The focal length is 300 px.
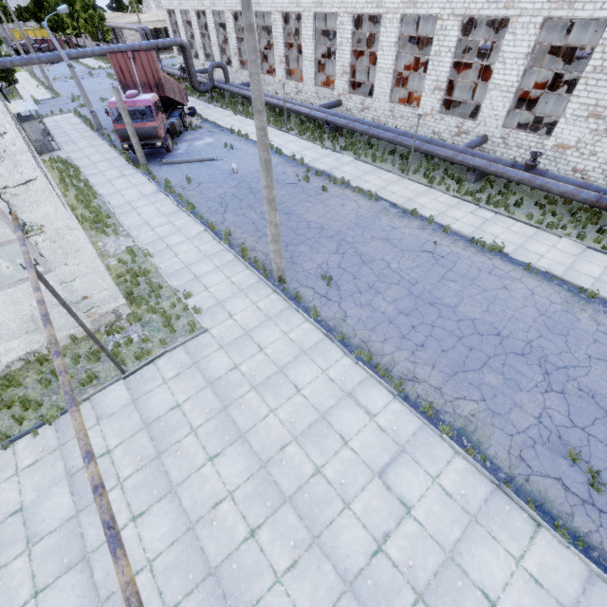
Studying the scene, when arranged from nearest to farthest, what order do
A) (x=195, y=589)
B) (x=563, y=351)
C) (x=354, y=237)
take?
(x=195, y=589)
(x=563, y=351)
(x=354, y=237)

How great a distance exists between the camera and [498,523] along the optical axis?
680 cm

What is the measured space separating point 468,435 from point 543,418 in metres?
2.26

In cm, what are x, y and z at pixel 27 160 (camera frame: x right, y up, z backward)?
(-690, 357, -760)

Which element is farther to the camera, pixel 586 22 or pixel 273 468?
pixel 586 22

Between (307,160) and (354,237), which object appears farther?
(307,160)

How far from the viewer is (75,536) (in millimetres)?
6910

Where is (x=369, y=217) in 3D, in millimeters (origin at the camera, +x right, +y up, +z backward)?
(3438, 4476, -15828)

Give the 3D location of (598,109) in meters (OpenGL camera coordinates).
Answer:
(15.25, 10.01, -15.66)

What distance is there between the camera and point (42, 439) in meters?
8.45

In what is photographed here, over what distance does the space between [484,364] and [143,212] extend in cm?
1786

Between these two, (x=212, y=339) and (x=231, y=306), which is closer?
(x=212, y=339)

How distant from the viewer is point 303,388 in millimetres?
9250

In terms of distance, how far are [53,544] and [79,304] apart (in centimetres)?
672

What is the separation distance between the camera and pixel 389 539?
21.9 ft

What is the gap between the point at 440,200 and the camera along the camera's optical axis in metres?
16.8

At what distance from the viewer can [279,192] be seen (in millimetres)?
18156

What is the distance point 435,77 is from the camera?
20.7 m

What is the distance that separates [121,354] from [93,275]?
2787 millimetres

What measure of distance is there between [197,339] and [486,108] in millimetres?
22368

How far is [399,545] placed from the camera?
6590 mm

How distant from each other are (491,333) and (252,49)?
1095cm

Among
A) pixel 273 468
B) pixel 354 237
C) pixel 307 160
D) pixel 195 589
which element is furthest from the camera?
pixel 307 160
